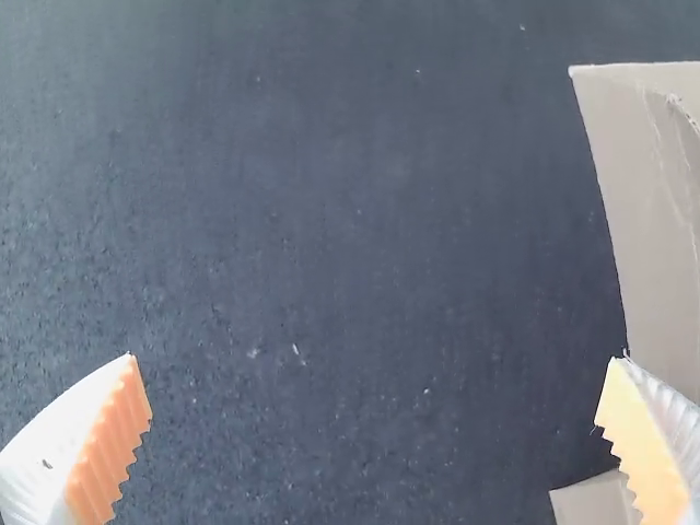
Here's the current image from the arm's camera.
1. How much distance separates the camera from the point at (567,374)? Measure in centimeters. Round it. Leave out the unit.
27
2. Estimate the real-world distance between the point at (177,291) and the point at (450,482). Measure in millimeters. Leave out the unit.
158
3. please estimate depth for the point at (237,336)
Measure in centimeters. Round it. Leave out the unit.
27
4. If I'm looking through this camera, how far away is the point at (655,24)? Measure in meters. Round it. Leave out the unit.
0.37
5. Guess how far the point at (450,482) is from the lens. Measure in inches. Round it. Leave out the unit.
10
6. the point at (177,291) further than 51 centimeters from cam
No
